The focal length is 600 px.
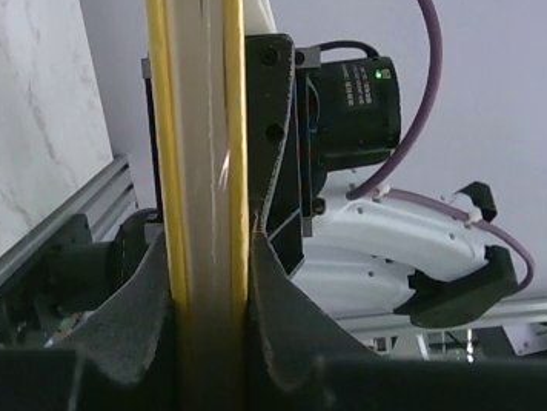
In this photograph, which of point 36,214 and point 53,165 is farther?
point 53,165

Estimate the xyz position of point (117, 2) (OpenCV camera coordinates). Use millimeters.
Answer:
(-202, -263, 750)

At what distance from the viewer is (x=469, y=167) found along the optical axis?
2.787ft

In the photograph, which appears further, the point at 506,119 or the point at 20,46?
the point at 506,119

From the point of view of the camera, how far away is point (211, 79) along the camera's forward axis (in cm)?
8.6

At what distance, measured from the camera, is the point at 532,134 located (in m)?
0.833

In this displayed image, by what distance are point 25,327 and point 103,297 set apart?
0.070 metres

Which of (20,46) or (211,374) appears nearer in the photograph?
(211,374)

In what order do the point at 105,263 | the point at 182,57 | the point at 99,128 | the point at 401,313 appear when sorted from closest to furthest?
the point at 182,57 → the point at 105,263 → the point at 401,313 → the point at 99,128

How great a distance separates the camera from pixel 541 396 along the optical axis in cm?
3.4

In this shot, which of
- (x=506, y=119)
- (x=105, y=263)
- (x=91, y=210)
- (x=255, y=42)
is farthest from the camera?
(x=506, y=119)

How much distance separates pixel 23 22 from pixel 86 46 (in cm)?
17.0

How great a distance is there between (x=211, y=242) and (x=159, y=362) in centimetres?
2.3

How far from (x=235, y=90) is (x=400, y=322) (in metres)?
0.845

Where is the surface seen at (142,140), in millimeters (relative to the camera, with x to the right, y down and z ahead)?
(-182, -89, 815)

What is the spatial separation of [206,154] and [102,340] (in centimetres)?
3.0

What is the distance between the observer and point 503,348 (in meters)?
0.996

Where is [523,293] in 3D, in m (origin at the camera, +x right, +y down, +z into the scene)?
(0.364, 0.127, 0.926)

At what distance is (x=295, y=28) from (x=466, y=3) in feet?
0.709

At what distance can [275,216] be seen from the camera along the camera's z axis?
264 mm

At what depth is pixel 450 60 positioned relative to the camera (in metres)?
0.794

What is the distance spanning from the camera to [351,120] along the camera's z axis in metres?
0.336

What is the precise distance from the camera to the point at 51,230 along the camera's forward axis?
1.833 feet
